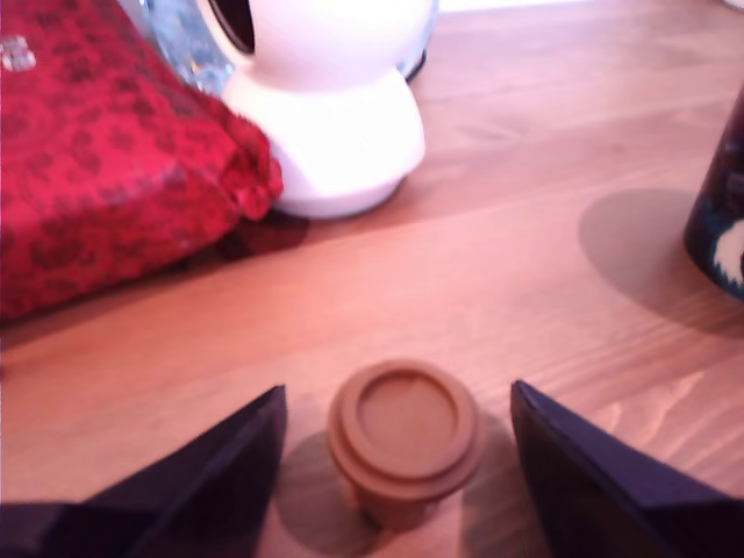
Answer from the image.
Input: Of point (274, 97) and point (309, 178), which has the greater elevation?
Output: point (274, 97)
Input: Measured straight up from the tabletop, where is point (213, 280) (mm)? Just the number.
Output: 0
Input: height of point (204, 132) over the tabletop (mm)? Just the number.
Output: 42
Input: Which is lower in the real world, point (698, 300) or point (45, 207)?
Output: point (698, 300)
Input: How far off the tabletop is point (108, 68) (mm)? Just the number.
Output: 50
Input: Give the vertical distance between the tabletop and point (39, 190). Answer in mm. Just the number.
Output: 42
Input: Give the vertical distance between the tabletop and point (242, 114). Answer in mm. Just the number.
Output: 37
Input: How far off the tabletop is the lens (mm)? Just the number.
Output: 118
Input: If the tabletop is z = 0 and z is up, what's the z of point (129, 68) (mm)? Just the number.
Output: 49
